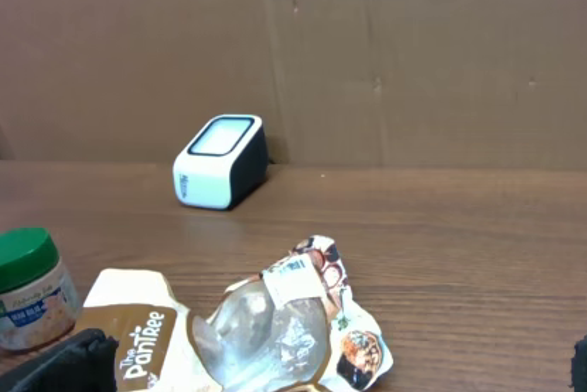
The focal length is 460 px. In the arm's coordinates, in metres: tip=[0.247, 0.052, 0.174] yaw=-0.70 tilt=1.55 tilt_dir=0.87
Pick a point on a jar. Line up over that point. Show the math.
Jar: pixel (12, 271)
Spot straight below the gripper: below the picture
Gap right in the picture ≈ -0.278 m
Gap up in the picture ≈ 0.215 m
Picture right, in the arm's axes = (cos(yaw), sin(yaw)) = (cos(-0.70), sin(-0.70)) = (0.765, -0.644)
Picture up, in the arm's axes = (-sin(yaw), cos(yaw)) = (0.644, 0.765)
Move = gap right × picture right + gap up × picture up = -0.278 × (0.765, -0.644) + 0.215 × (0.644, 0.765) = (-0.074, 0.344) m
Goal = tip + move = (0.247, 0.052) + (-0.074, 0.344) = (0.173, 0.396) m
Length of the move = √((-0.074)² + 0.344²) = 0.352 m
Lined up already (within 0.02 m)? 0.352 ≥ 0.02, so no
